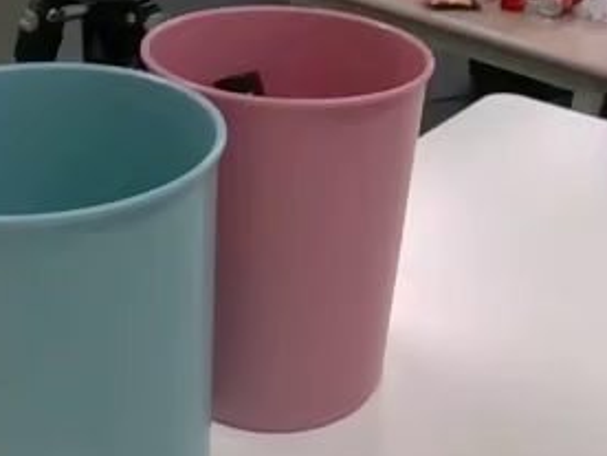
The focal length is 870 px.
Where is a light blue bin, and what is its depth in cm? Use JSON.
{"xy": [49, 285], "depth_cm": 32.5}
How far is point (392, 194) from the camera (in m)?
0.485
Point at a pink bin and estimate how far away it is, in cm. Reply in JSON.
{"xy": [313, 192], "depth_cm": 44.9}
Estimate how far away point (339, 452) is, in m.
0.529
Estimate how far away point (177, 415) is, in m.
0.407
